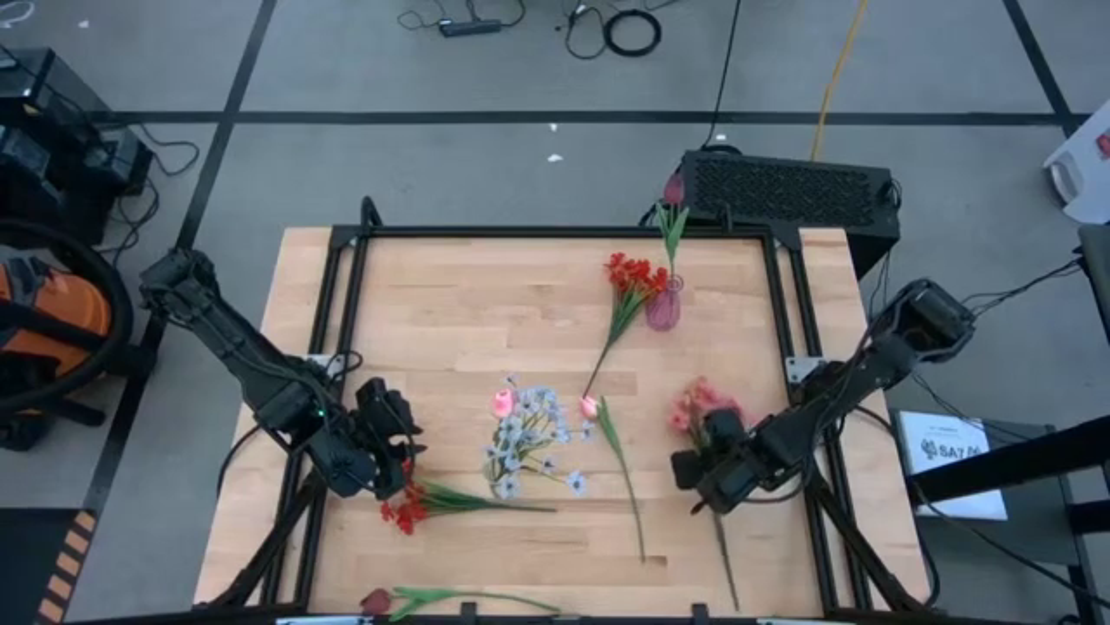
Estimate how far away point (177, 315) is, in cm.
68.2
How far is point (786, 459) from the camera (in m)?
0.730
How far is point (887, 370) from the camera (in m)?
0.663
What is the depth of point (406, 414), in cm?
77.5
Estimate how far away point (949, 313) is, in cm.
66.4
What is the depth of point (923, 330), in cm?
68.8
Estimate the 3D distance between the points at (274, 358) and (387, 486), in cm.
28.6
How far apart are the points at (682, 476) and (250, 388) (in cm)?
62.8
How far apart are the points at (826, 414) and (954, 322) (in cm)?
18.4
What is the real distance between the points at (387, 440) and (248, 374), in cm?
20.1
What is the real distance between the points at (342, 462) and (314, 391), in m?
0.098
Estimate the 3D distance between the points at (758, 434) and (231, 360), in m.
0.687
